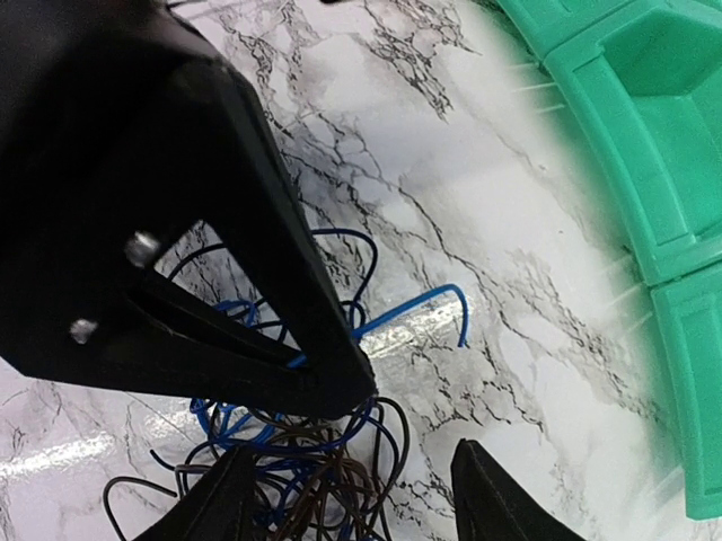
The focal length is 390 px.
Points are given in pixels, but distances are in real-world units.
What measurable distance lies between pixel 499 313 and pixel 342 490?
0.313ft

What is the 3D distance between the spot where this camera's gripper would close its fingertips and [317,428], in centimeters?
4.8

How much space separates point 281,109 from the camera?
0.568 feet

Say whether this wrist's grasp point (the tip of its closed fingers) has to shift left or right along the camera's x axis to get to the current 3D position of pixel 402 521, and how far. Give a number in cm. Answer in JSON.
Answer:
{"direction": "right", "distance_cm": 1.9}

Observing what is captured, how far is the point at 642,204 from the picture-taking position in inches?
5.26

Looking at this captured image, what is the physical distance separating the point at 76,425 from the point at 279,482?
0.095 metres

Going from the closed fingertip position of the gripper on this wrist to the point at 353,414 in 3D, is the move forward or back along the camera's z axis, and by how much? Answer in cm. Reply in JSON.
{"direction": "forward", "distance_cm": 4.7}

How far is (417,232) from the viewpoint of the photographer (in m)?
0.162

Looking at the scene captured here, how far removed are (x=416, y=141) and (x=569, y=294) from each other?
0.329 feet

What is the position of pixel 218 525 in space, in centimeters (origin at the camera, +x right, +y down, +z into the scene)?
(-2.9, 5.7, 6.9)

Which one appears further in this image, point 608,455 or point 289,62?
point 289,62

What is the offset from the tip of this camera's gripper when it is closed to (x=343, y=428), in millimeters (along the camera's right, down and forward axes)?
(-4, 10, 47)

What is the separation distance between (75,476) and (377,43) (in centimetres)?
26.3

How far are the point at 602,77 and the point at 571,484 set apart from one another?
0.186 m

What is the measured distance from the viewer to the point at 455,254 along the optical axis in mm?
161

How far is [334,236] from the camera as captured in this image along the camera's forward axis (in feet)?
0.524

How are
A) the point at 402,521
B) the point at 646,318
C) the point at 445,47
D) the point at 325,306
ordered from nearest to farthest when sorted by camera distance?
the point at 325,306 → the point at 402,521 → the point at 646,318 → the point at 445,47

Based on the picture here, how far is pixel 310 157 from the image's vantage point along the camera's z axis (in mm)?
168

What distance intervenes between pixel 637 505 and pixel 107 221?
23.8 cm

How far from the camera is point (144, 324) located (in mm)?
68

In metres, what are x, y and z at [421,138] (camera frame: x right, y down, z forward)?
(0.033, -0.061, 0.174)

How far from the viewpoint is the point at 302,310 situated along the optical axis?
0.070 meters

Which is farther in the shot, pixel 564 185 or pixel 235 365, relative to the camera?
pixel 564 185

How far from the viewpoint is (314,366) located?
0.080 m

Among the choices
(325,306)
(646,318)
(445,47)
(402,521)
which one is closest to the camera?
(325,306)

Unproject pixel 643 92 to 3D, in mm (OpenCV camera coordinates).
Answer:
(191, -114, 187)
